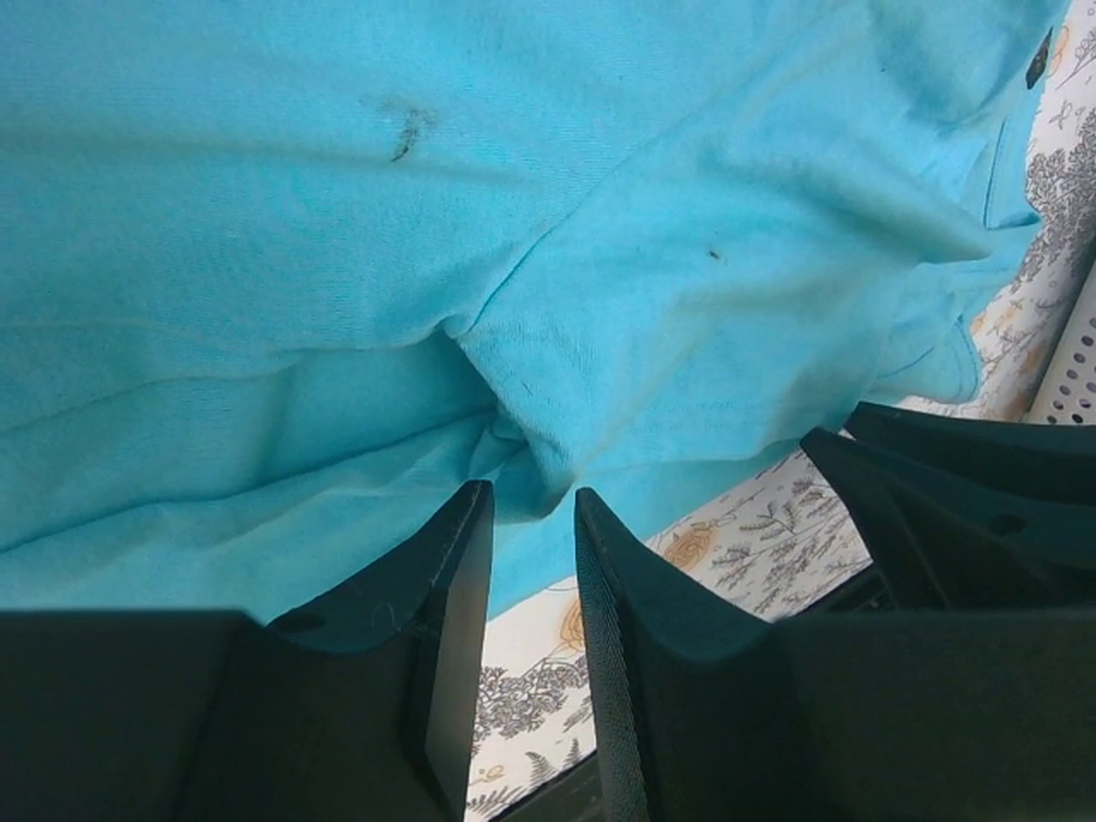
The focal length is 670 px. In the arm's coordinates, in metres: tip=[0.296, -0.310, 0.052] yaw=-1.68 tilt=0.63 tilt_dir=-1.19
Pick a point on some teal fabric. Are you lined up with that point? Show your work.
Teal fabric: at (514, 206)
Where the gripper would land if it went straight down: (469, 436)
Error right in the image ~ 0.009 m
Error up in the image ~ 0.058 m
Image right, in the arm's axes = (cos(yaw), sin(yaw)) = (cos(-1.68), sin(-1.68)) = (-0.109, -0.994)
Image up, in the arm's axes = (-sin(yaw), cos(yaw)) = (0.994, -0.109)
Move = error right * image right + error up * image up = 0.009 * (-0.109, -0.994) + 0.058 * (0.994, -0.109) = (0.057, -0.015) m
Target = tip + move = (0.296, -0.310) + (0.057, -0.015) = (0.353, -0.325) m
Length of the move = sqrt(0.057**2 + (-0.015)**2) = 0.059 m
Lined up (within 0.02 m)? 0.059 >= 0.02, so no
